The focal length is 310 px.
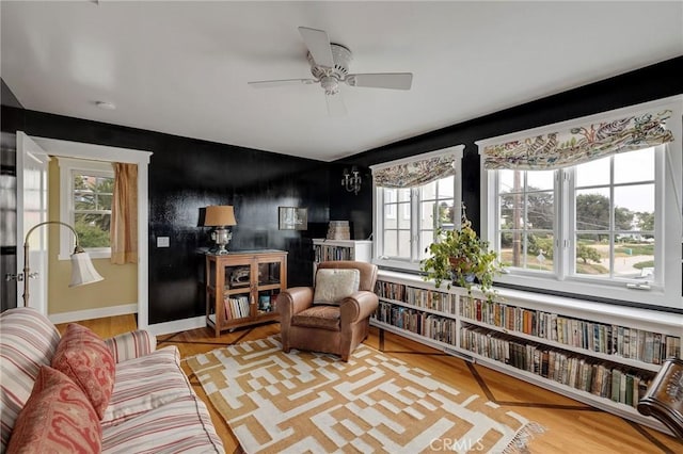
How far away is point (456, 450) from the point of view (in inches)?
70.1

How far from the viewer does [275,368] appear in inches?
108

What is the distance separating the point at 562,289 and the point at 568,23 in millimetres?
1973

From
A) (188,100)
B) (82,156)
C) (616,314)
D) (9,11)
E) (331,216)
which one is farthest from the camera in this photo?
(331,216)

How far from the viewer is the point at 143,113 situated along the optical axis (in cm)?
298

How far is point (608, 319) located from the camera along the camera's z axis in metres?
2.12

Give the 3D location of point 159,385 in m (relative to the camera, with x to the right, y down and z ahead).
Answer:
(-0.95, 0.83, 1.61)

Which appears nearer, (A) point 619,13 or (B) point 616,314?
(A) point 619,13

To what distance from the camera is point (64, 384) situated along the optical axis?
3.68ft

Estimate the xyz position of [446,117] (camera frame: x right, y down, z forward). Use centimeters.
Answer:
(107, -111, 312)

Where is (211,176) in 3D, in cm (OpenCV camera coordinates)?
(-169, -66, 399)

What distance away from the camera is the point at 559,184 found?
8.70 feet

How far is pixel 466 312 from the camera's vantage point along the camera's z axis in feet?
9.55

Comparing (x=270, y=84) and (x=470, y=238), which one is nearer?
(x=270, y=84)

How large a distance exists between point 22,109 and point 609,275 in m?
5.25

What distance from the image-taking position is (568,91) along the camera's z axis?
2502mm

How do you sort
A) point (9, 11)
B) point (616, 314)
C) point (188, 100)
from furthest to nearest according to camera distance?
point (188, 100) → point (616, 314) → point (9, 11)

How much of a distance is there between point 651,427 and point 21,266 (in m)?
4.62

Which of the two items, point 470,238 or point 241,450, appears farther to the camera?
point 470,238

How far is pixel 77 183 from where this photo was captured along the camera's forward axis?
4262mm

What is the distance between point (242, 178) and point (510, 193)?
329cm

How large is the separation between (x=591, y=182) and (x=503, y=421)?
1981 millimetres

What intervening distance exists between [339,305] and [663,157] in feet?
9.15
